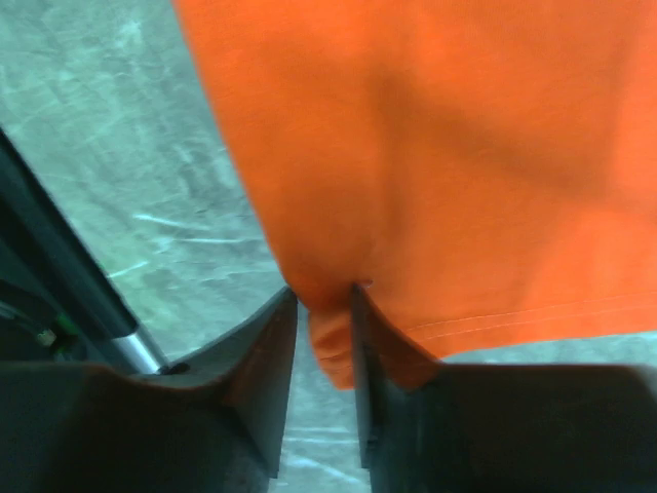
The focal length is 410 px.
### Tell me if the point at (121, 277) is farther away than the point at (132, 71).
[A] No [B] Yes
B

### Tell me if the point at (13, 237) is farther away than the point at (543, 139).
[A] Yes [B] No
A

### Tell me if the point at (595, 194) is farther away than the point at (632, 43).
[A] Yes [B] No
A

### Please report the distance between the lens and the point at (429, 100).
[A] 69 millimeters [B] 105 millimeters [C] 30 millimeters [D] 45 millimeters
B

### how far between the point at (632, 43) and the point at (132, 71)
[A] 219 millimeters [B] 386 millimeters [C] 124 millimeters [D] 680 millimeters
C

